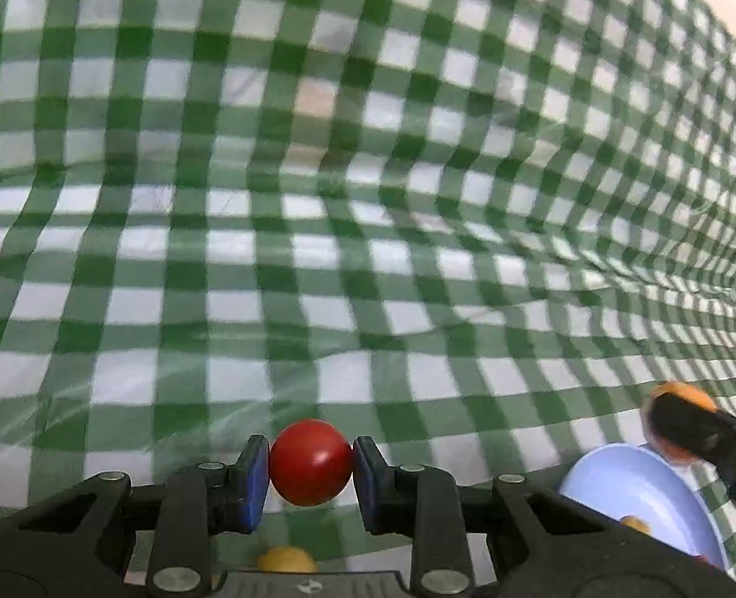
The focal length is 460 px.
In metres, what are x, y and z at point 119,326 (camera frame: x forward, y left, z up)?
(0.230, 0.139, -0.014)

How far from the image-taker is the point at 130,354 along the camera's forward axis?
0.21 meters

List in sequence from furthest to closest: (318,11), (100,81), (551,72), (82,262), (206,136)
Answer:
1. (551,72)
2. (206,136)
3. (318,11)
4. (100,81)
5. (82,262)

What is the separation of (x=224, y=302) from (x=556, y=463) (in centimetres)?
23.6

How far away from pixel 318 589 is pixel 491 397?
25.1 cm

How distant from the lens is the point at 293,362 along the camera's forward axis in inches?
9.98

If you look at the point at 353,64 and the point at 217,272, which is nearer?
the point at 217,272

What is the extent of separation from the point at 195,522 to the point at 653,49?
61.9cm

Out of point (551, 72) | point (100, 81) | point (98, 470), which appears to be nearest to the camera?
point (98, 470)

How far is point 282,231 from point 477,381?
176mm

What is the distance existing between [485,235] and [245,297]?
0.26m

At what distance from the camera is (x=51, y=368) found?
19.0cm

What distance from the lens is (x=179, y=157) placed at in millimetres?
333

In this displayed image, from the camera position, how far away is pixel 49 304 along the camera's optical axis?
22.0 centimetres

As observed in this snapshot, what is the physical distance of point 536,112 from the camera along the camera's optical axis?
16.35 inches

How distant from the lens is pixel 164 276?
269mm

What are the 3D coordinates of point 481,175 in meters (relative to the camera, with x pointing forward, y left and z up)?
(0.442, -0.116, 0.126)

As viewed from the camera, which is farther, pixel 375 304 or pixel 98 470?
pixel 375 304

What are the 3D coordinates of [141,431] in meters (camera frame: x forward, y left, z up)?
(0.191, 0.107, -0.062)

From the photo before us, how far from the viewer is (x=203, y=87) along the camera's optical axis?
1.022 ft

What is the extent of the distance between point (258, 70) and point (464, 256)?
0.23 meters

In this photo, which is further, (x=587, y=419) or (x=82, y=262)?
(x=587, y=419)

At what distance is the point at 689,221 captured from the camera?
56.1 cm
